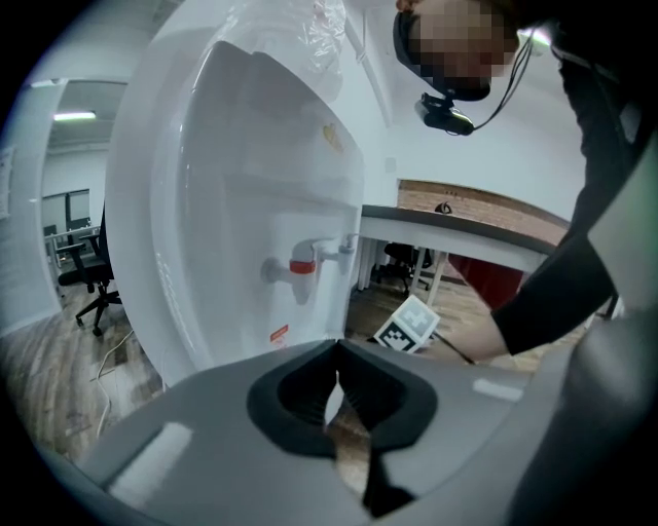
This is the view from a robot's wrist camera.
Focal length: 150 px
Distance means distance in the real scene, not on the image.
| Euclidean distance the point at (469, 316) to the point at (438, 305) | 0.30 m. |
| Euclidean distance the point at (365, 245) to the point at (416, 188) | 1.31 m. |
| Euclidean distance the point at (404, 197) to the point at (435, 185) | 0.45 m. |
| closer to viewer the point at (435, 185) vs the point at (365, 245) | The point at (365, 245). |
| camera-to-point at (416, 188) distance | 1.84 m. |
